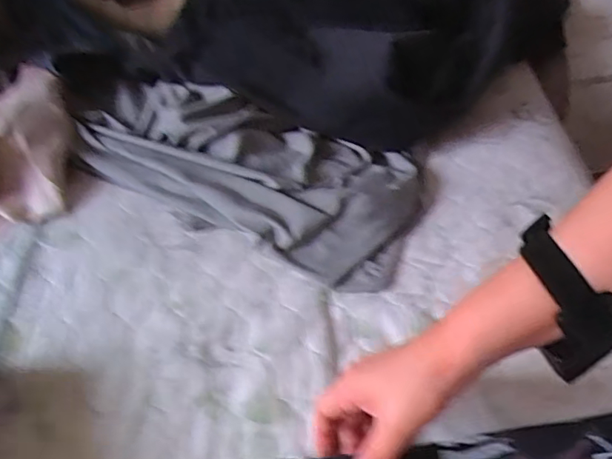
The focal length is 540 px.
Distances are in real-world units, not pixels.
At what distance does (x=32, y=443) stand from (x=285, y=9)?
20.97 inches

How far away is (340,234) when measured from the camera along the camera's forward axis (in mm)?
524

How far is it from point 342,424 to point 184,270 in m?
0.209

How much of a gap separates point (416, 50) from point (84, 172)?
39.8 centimetres

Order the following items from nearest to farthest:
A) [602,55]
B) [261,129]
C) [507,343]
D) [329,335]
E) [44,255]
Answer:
[507,343]
[329,335]
[44,255]
[261,129]
[602,55]

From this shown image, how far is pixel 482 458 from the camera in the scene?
1.263 ft

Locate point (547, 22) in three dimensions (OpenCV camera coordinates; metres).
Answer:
(0.344, -0.294, 0.761)

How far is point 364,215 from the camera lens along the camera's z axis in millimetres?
532

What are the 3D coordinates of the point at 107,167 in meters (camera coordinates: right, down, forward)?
(-0.214, -0.067, 0.579)

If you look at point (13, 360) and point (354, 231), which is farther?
point (354, 231)

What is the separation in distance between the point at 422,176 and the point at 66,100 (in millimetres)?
403

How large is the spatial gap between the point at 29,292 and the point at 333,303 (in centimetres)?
28.1

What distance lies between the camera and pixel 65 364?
45.0 centimetres

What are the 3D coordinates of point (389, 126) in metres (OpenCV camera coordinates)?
(0.092, -0.114, 0.594)

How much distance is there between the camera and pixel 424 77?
0.617m

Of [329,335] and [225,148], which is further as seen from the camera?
[225,148]

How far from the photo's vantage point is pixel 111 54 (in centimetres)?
64.2

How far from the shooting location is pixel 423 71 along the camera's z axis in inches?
24.27

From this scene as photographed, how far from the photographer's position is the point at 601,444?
392 mm

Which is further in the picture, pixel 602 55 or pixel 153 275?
pixel 602 55

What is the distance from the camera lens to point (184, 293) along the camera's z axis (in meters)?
0.492

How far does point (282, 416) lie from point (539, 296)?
0.713ft

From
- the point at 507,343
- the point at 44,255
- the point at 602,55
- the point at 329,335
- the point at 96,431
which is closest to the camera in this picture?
the point at 507,343
